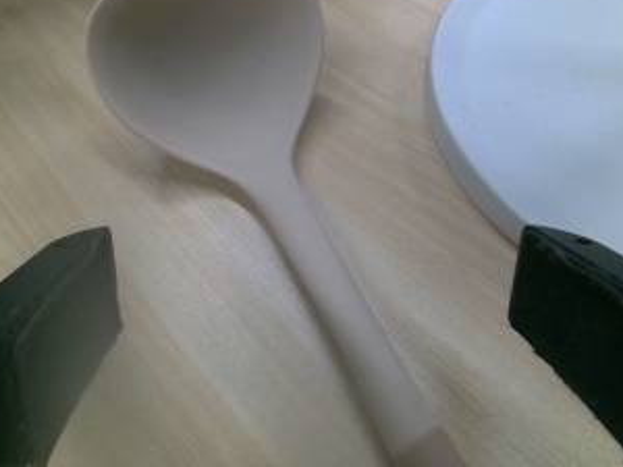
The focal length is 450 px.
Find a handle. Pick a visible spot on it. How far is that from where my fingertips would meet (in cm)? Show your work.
Where the fingertips would meet: pixel (309, 243), depth ~ 11.2 cm
Handle: pixel (403, 418), depth ~ 12.4 cm
Ahead = object depth - fingertip depth = 12.4 - 11.2 = 1.2 cm
Right of the fingertips ~ 2.7 cm
Down from the fingertips ~ 4.9 cm
Distance = sqrt(ahead**2 + right**2 + down**2) = sqrt(1.2**2 + 2.7**2 + 4.9**2) = 5.7 cm
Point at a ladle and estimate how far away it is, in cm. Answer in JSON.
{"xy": [204, 36], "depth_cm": 17.2}
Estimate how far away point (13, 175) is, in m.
0.193
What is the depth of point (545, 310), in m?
0.083
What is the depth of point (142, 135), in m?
0.170
